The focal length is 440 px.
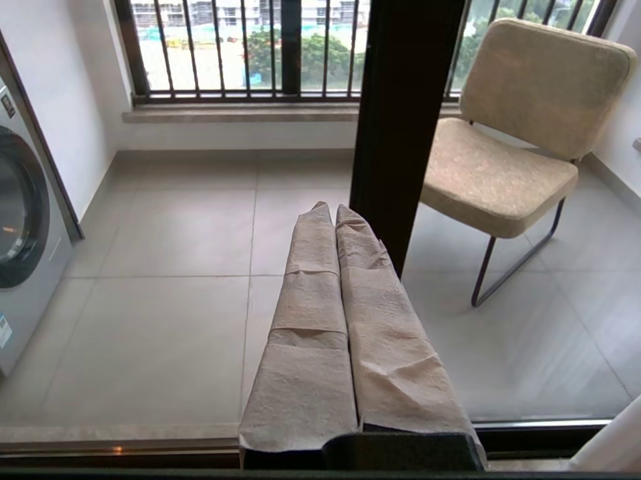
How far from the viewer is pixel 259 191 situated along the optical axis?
2.086m

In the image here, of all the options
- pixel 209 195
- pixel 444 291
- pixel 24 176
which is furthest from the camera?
pixel 209 195

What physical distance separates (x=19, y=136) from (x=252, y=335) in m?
0.973

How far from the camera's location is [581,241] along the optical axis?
1862 millimetres

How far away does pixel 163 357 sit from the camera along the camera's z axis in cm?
138.7

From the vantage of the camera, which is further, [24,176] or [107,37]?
[107,37]

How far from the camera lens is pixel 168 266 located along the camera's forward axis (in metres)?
1.693

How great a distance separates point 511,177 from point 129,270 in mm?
1455

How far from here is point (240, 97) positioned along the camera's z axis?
7.146 feet

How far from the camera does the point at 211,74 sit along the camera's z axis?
6.875ft

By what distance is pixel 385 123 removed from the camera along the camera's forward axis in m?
0.524

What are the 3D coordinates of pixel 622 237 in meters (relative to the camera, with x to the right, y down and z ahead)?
(1.280, -0.008, 1.884)

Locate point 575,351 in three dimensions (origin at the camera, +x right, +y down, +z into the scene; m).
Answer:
(0.847, 0.374, 1.465)

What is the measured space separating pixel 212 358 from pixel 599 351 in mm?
1282

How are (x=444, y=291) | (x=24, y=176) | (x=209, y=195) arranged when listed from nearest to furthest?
(x=24, y=176) < (x=444, y=291) < (x=209, y=195)

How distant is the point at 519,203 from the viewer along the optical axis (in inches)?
54.84

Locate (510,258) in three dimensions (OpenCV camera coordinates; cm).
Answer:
(76.6, 7.8, 177.9)

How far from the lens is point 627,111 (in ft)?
6.832

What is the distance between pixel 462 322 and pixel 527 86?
91.3 centimetres

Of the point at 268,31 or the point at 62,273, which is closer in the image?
the point at 62,273

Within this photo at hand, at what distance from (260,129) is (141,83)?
62.2 cm

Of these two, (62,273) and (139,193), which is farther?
(139,193)

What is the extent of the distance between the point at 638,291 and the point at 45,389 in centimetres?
210.6
